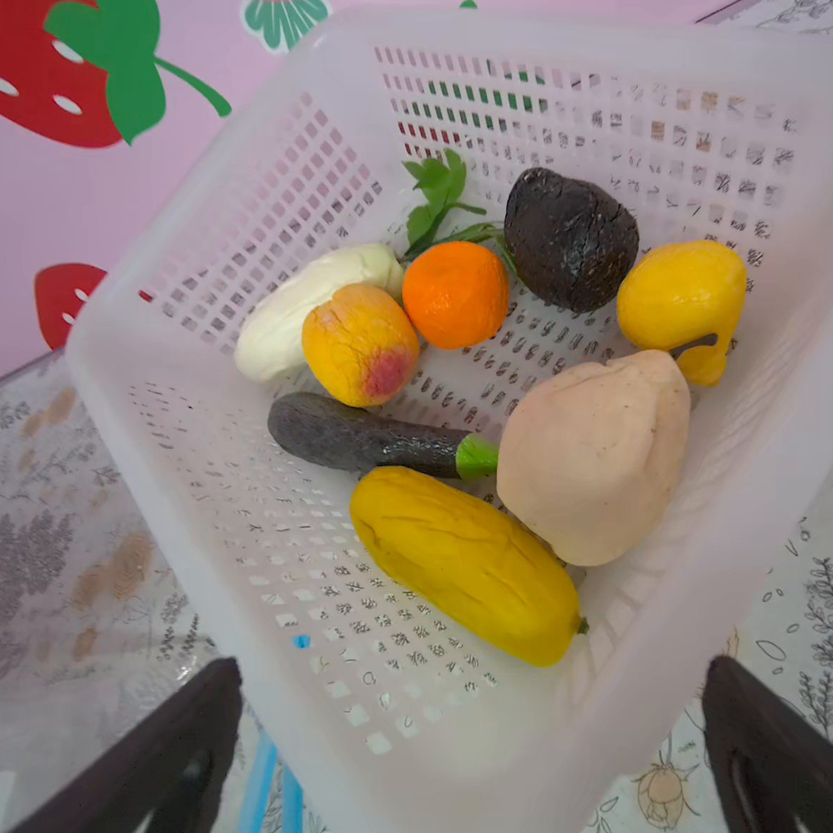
The dark green cucumber-like toy @ (367, 442), left or right of the fingertips, and how much?
A. right 5.4 centimeters
B. left 5.4 centimeters

B.

How far does the TCP still need to travel forward to reach the level of the dark green cucumber-like toy @ (367, 442)?
A. 28.6 centimeters
B. 50.9 centimeters
C. 16.0 centimeters

C.

